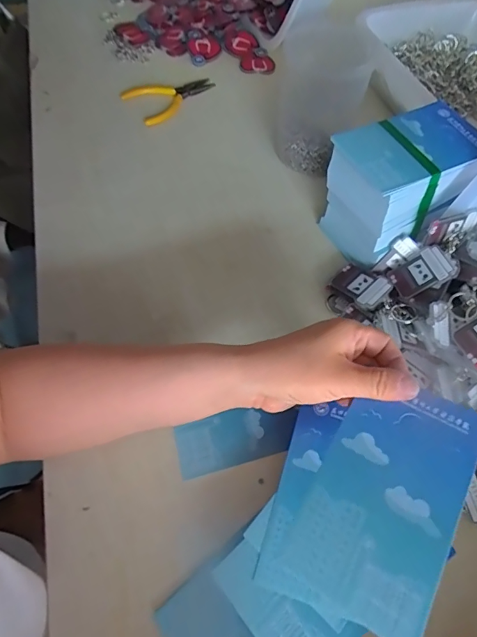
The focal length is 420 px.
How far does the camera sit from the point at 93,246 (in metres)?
0.43

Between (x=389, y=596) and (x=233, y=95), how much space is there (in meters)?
0.56

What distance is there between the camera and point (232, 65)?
0.60m

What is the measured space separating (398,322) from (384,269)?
0.197 ft

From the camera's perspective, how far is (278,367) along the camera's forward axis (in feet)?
0.90

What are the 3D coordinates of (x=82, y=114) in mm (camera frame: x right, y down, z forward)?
(-198, -259, 531)

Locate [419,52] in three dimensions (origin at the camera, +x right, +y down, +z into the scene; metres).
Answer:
(0.270, -0.396, 0.588)

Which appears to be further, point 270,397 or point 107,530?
point 107,530

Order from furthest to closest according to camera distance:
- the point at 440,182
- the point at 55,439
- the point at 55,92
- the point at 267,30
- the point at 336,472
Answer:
the point at 267,30, the point at 55,92, the point at 440,182, the point at 55,439, the point at 336,472

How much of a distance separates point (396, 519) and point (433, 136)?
32.8 centimetres

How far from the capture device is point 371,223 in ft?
1.26

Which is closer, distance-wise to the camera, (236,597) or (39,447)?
(236,597)

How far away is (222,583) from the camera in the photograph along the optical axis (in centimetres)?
28.4

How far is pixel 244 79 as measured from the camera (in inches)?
22.87

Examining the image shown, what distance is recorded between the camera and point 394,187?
34.2cm

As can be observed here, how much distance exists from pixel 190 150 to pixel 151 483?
36.6 cm

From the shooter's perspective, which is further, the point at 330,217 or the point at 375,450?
the point at 330,217

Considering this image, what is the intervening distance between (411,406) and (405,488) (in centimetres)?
5.1

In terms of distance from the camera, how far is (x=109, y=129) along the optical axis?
0.52m

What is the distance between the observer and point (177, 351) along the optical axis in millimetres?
292

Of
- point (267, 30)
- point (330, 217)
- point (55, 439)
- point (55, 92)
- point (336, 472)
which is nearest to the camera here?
point (336, 472)

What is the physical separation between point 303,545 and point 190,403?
11.2 cm

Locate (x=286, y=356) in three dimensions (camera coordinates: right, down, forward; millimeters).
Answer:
(32, 24, 276)
